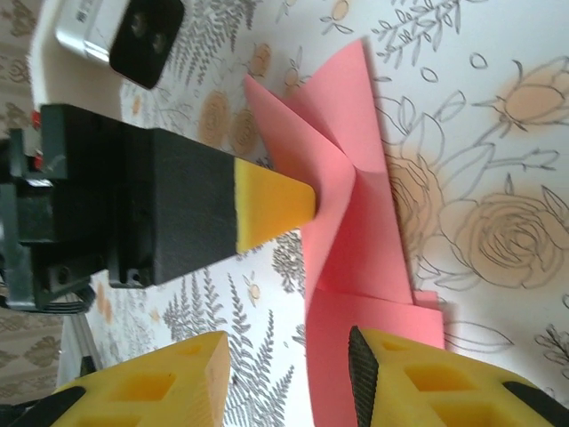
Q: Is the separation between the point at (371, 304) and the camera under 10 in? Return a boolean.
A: True
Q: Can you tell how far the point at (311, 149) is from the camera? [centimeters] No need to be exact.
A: Approx. 15 cm.
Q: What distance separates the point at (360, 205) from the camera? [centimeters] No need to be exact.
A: Approx. 14 cm.
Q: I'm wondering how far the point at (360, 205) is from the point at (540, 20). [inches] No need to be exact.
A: Approx. 3 in.
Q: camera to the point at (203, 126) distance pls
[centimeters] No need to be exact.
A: Approx. 24 cm.
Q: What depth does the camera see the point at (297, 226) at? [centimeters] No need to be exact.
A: Approx. 14 cm.
